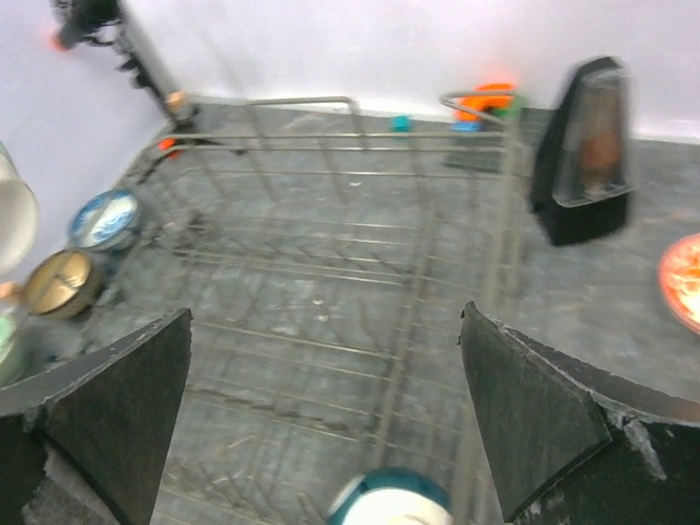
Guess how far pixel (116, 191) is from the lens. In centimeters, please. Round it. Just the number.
76
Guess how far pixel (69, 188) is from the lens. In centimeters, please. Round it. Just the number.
87
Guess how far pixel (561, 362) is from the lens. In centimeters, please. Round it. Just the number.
10
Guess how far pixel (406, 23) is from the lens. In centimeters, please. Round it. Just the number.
67
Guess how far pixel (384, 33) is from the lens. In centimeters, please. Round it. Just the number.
69
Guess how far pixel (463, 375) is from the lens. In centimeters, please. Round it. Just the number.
51
